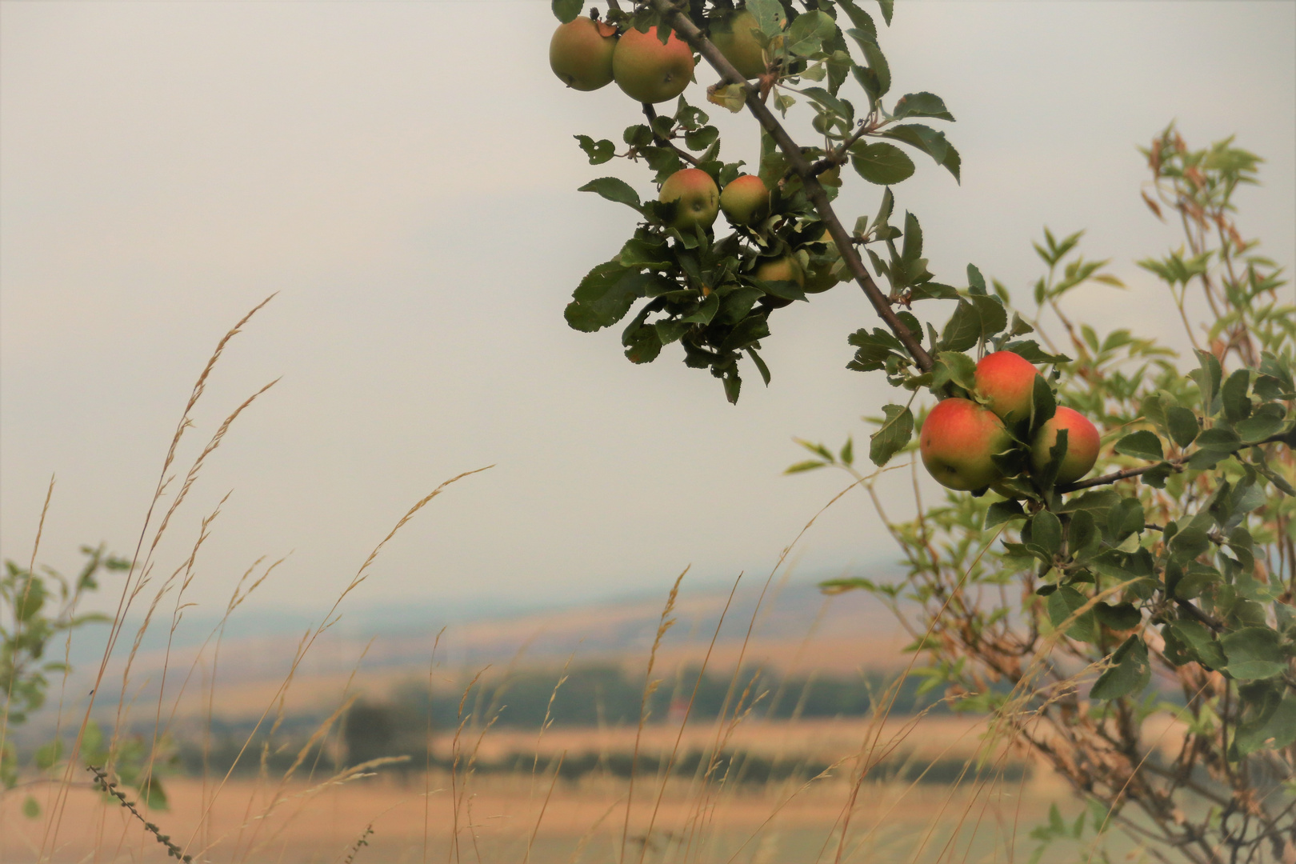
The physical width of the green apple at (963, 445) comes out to 7 centimetres.
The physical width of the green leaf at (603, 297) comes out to 4 centimetres.
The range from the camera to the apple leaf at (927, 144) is 89 centimetres.
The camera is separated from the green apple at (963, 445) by 89 centimetres.
